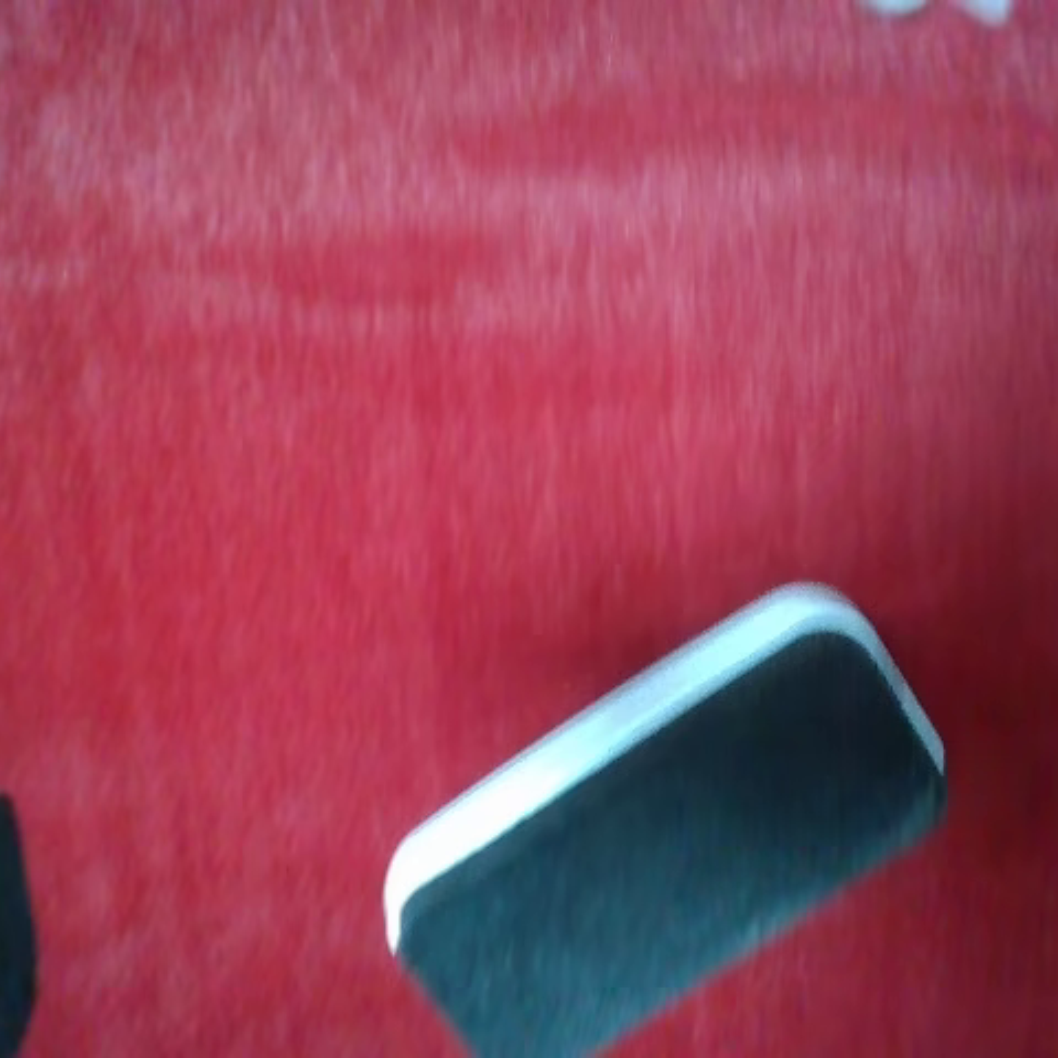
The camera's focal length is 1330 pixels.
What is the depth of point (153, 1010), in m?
0.113
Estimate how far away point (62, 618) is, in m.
0.302
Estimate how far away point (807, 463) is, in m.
0.308
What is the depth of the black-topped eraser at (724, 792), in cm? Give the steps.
Real size ≈ 12.7 cm
Endpoints: (426, 989), (903, 676)
Size in the image = √((903 - 426)² + (989 - 676)²) = 571 px
Distance = focal length · real size / size in the image = 1330 · 12.7 / 571 = 29.6 cm
